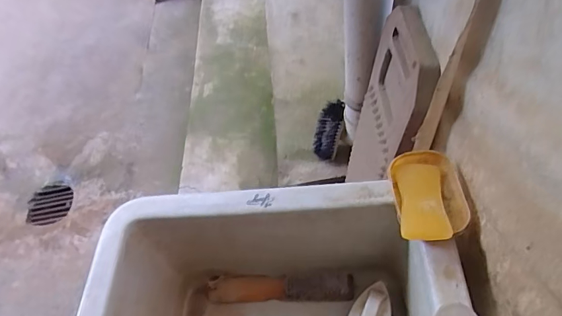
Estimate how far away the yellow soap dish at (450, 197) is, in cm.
46.7
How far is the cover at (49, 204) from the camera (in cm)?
154.6
